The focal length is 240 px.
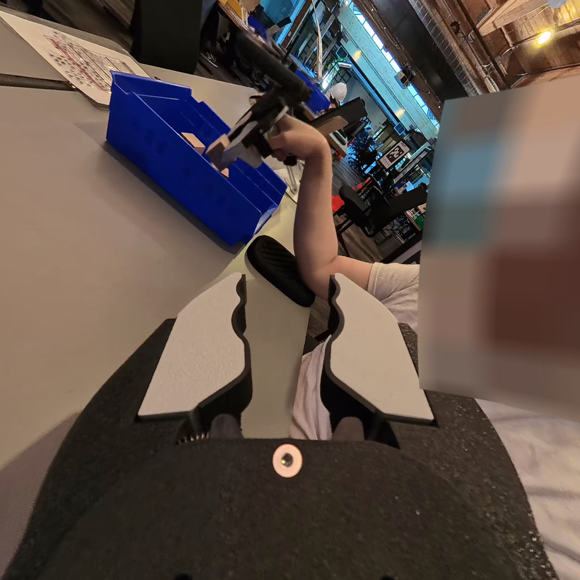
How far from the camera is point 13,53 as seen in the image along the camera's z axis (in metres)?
0.376

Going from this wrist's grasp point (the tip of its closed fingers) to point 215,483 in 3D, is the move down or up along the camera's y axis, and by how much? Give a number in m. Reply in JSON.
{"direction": "down", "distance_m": 0.044}

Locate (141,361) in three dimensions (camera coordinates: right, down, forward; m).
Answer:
(-0.045, 0.022, 0.075)

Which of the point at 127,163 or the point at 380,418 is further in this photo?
the point at 127,163

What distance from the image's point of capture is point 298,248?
1.680ft

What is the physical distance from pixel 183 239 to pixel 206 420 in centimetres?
38.7

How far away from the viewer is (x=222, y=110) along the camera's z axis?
3.148 ft

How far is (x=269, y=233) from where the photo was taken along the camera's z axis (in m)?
0.609

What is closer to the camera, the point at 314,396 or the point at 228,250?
the point at 314,396

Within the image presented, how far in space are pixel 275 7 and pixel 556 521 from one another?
6.974 meters

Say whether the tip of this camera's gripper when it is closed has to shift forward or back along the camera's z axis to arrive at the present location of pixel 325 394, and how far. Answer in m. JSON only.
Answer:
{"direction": "back", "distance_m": 0.068}

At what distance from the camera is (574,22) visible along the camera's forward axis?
3.074 m

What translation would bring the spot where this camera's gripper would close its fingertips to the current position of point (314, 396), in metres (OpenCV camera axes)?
(0.041, 0.182, 0.254)

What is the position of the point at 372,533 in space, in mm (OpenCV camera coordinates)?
(14, 41, 41)

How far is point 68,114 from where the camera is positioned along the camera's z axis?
0.381 m

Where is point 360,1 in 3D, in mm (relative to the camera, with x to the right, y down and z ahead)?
(1390, -5656, 4773)

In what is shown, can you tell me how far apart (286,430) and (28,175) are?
1.472ft

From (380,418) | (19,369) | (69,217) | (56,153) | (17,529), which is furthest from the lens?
(56,153)

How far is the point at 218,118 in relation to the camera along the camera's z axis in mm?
525

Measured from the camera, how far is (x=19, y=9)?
154.1cm

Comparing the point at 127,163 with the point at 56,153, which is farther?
the point at 127,163

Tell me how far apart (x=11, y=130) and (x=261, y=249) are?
0.371 meters

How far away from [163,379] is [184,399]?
10 mm

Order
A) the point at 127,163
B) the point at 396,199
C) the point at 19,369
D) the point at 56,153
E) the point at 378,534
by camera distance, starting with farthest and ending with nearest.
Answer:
1. the point at 396,199
2. the point at 127,163
3. the point at 56,153
4. the point at 19,369
5. the point at 378,534

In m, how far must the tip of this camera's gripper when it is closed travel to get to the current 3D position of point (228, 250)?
0.343

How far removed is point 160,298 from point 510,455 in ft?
1.389

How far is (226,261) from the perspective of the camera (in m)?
0.441
